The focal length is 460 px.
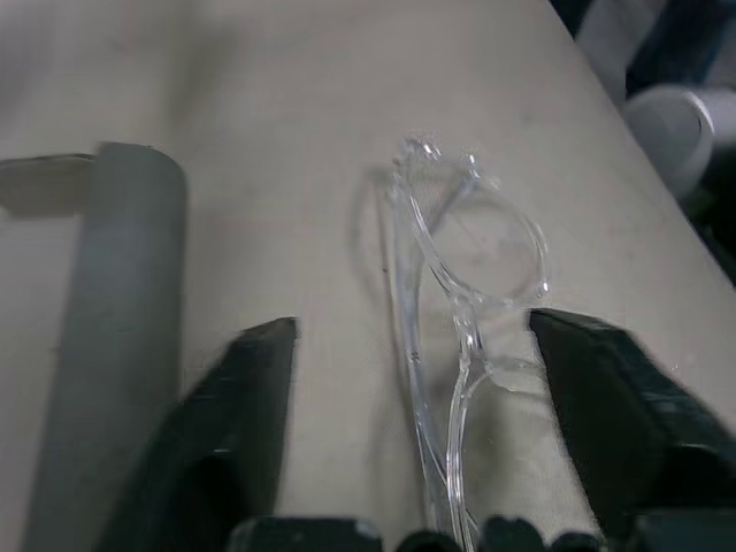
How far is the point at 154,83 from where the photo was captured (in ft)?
0.535

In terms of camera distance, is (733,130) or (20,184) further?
(733,130)

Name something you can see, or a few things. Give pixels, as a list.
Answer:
- glasses [460,299]

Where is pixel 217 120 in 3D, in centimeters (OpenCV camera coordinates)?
(-5.2, -5.5, 15.5)

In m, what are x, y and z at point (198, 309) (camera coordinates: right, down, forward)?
(-0.047, 0.009, 0.126)

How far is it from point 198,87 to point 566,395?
6.06 inches

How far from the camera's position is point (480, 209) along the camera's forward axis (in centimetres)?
13.5

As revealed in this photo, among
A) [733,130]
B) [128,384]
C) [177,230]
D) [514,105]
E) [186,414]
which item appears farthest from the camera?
[733,130]

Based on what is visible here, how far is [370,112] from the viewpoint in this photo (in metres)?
0.152

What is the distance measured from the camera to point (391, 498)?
0.344 ft

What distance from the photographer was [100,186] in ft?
0.382

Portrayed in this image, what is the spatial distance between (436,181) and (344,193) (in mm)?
29

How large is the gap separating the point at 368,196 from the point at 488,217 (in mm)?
36

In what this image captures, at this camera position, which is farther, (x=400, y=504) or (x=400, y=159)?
(x=400, y=159)

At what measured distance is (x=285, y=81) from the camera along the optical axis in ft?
0.527

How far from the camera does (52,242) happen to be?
0.443 feet

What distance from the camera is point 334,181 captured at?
142 millimetres

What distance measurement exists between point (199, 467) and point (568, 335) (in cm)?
6.9
